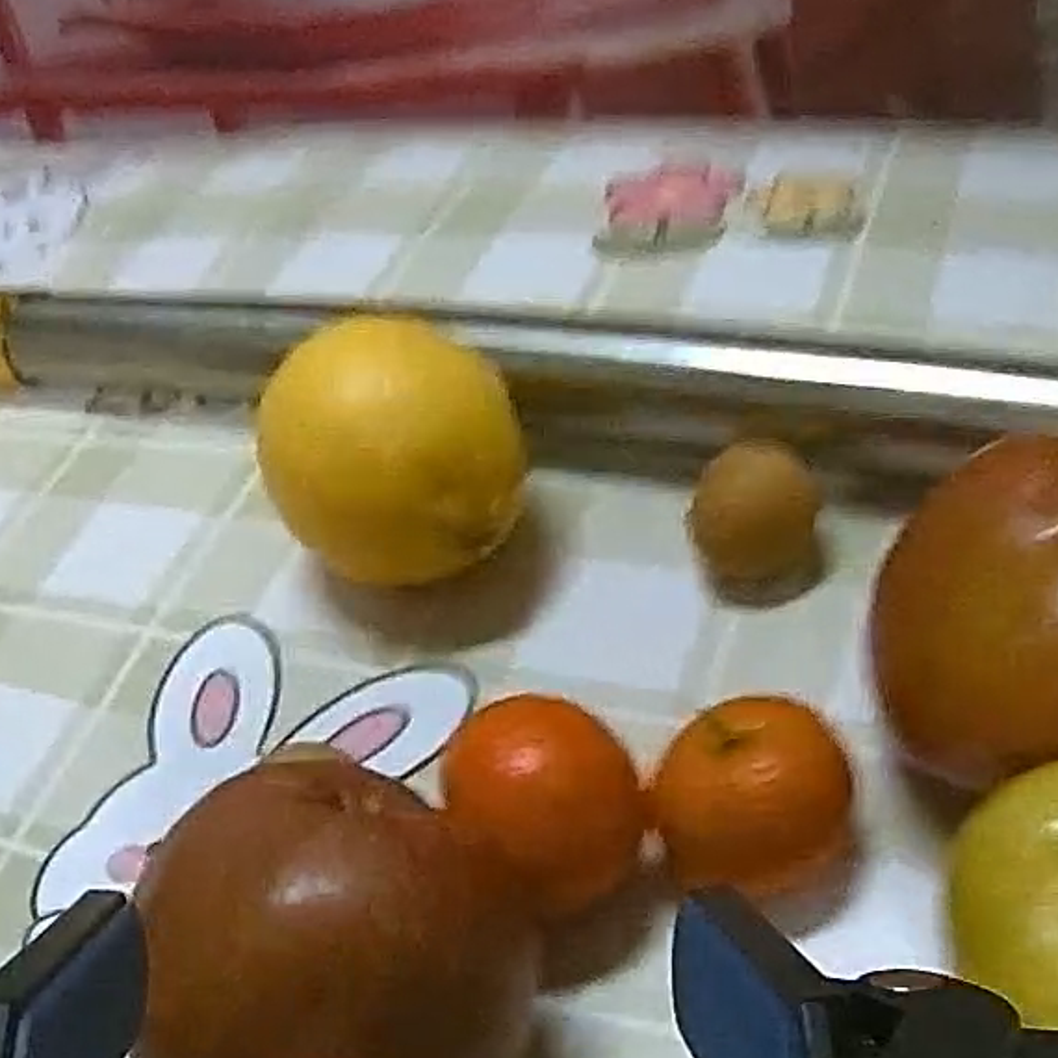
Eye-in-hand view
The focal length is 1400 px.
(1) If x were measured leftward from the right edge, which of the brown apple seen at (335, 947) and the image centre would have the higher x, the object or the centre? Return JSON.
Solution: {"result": "the object"}
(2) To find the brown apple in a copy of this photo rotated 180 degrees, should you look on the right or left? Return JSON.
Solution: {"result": "right"}
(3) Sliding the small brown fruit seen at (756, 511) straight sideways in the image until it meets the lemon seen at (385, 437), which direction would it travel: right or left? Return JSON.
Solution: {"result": "left"}
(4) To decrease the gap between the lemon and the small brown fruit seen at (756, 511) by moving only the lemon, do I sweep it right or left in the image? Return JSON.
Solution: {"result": "right"}
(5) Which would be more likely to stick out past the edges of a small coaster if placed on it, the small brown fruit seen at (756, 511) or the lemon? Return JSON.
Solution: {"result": "the lemon"}
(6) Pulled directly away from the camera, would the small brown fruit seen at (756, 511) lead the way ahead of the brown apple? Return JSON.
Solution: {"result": "yes"}
